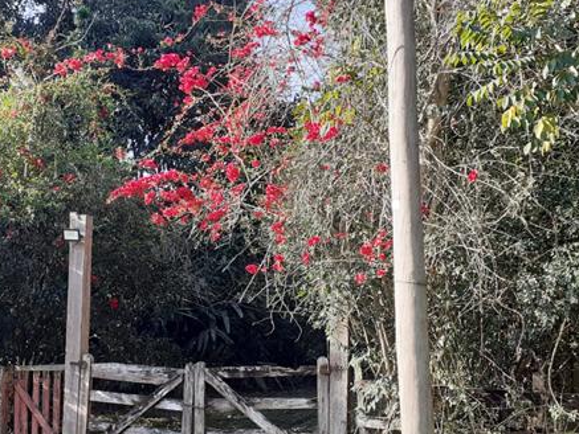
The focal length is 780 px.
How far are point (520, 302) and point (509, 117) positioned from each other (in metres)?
2.01

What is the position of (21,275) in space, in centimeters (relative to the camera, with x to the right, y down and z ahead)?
(-334, 74, 957)

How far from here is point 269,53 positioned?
282 inches

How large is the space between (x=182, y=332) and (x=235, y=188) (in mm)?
7498

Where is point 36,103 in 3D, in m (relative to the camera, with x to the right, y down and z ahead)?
(-3.47, -1.55, 10.61)

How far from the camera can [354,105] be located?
6.58 meters

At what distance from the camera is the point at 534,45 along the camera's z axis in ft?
18.4

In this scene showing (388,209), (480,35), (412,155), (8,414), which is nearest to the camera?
(412,155)

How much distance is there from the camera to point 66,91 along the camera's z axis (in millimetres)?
11054

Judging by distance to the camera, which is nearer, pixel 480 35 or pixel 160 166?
pixel 480 35

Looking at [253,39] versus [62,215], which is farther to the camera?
[62,215]

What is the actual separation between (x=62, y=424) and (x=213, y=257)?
503 centimetres

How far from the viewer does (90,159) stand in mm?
10285

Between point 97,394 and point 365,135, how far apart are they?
4.16 m

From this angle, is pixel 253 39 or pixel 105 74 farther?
pixel 105 74

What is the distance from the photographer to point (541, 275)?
6.61 meters

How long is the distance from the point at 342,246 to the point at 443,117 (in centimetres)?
147

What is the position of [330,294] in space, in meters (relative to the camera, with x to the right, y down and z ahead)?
(0.38, 0.72, 7.17)

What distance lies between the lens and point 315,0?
23.8ft

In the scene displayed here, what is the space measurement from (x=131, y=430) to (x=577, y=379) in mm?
4483

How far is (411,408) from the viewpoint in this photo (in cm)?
438

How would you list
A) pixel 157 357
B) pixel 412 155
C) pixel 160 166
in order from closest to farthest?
pixel 412 155 < pixel 157 357 < pixel 160 166

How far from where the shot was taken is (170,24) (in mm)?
15135
